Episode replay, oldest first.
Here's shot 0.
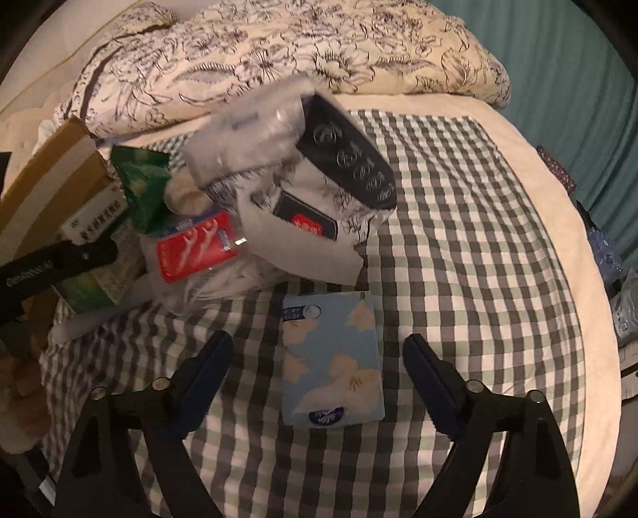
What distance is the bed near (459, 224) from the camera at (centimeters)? Relative to the camera, the bed near (459, 224) sits at a depth of 17.8 cm.
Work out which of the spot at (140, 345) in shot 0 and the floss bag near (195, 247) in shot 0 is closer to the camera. Between the floss bag near (195, 247) in shot 0 and the spot at (140, 345) in shot 0, the nearer to the camera turns out to be the floss bag near (195, 247) in shot 0.
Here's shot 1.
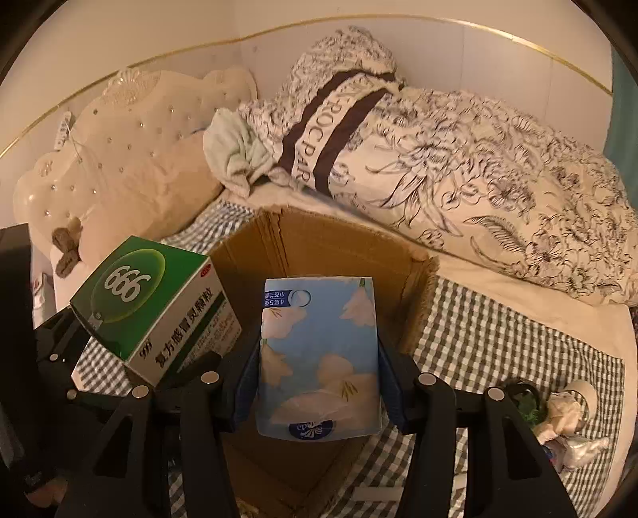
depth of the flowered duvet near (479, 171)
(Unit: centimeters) From the viewpoint of this photo, the flowered duvet near (479, 171) is 34.8 cm away.
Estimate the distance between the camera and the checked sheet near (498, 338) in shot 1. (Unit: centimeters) Along the camera's viewing axis, the checked sheet near (498, 338) in shot 1 is 29.9 cm out.
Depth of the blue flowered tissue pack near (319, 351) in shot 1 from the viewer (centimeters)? From where the picture was taken, the blue flowered tissue pack near (319, 351) in shot 1 is about 9.5 cm away.
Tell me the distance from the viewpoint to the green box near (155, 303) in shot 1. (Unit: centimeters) The depth of the green box near (155, 303) in shot 1 is 10.2 cm.
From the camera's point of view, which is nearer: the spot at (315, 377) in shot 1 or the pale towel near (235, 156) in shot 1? Of the spot at (315, 377) in shot 1 and the pale towel near (235, 156) in shot 1, nearest the camera position is the spot at (315, 377) in shot 1.
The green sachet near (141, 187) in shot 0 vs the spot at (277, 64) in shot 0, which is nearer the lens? In the comparison between the green sachet near (141, 187) in shot 0 and the spot at (277, 64) in shot 0, the closer to the camera is the green sachet near (141, 187) in shot 0.
